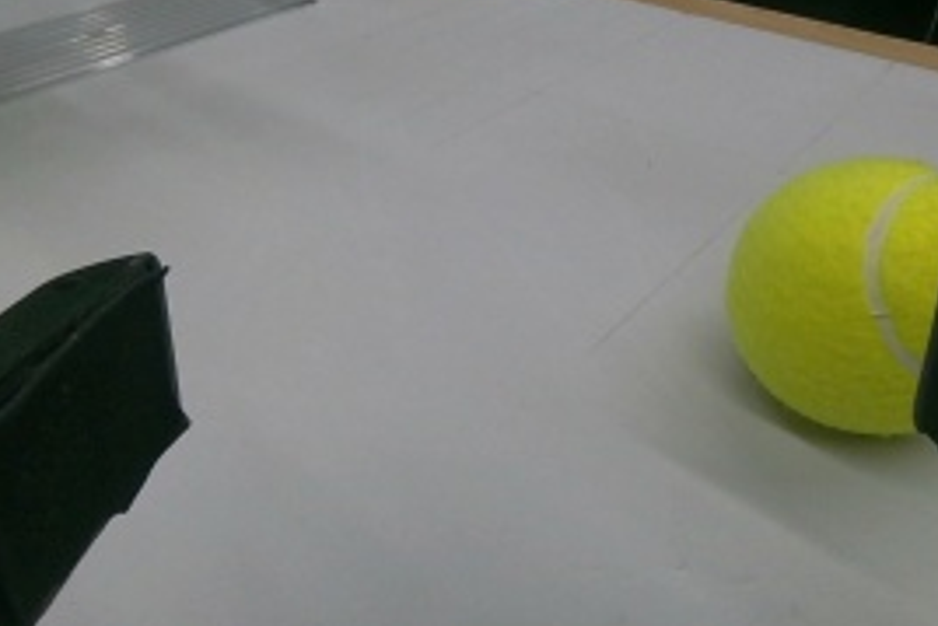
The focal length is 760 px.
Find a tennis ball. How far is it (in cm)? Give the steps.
Location: (852, 239)
Endpoints: (781, 396), (936, 172)
Apparent size = √((936 − 781)² + (396 − 172)²) = 272 px
Real size ≈ 6.0 cm
Depth = focal length × real size / apparent size = 760 × 6.0 / 272 = 16.8 cm
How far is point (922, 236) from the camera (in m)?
0.154
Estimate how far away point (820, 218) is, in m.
0.164
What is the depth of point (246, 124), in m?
0.333
